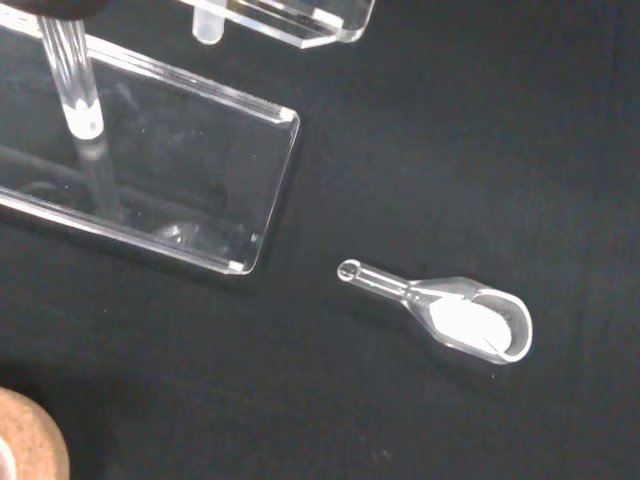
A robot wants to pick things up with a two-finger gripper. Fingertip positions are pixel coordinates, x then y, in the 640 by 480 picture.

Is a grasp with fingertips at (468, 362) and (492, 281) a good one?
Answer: Yes

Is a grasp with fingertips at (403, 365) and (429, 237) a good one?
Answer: No

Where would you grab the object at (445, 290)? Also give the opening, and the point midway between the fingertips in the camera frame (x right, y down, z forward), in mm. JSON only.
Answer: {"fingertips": [[436, 377], [502, 257]], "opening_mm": 79, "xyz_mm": [79, 39, 325]}

